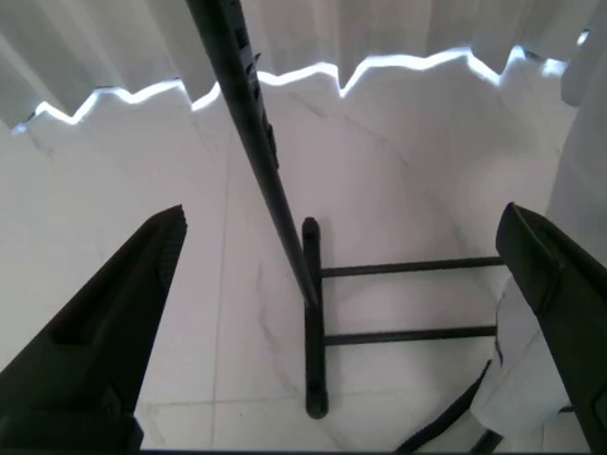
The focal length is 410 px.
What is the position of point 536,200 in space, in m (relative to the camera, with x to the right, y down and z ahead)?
(0.522, -0.061, 0.919)

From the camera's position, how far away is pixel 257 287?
89.1 cm

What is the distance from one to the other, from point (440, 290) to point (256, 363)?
398 millimetres

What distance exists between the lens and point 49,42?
3.509ft

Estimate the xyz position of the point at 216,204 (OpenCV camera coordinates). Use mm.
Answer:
(-212, -57, 1012)

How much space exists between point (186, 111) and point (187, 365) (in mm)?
711

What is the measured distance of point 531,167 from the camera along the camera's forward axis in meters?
0.961

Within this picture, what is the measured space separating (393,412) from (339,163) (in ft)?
1.880

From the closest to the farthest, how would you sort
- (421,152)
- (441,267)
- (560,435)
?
(560,435), (441,267), (421,152)

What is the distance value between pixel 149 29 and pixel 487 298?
1026 mm

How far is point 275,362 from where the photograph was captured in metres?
0.807

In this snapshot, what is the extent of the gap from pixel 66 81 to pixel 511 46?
3.917 ft

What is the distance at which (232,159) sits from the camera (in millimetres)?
1075

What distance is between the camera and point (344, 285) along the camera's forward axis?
0.868 meters

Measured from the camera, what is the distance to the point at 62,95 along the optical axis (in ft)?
3.851

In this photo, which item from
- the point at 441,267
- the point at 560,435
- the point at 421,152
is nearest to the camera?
the point at 560,435

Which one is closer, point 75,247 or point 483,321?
point 483,321

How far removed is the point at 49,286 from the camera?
0.946 metres

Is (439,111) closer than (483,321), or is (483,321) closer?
(483,321)

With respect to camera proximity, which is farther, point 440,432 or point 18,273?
point 18,273

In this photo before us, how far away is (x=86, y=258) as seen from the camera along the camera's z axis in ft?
3.193

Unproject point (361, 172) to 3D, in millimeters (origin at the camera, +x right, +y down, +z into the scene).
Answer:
(139, -133, 1005)

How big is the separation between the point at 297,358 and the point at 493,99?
0.820 meters
